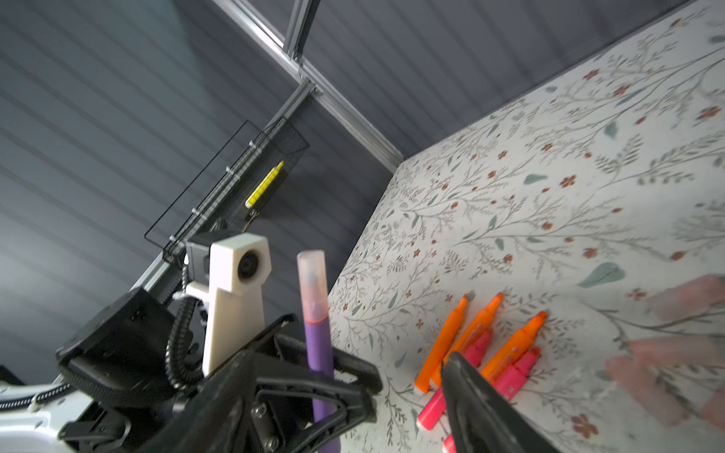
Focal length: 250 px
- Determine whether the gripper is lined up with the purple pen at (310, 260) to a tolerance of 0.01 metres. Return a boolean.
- False
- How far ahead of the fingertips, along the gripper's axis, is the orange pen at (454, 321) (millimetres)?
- 159 millimetres.
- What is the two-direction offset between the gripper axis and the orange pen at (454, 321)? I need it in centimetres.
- Right: 12.1 centimetres, down: 14.5 centimetres.
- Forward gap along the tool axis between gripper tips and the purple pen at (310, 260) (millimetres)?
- 51 millimetres.
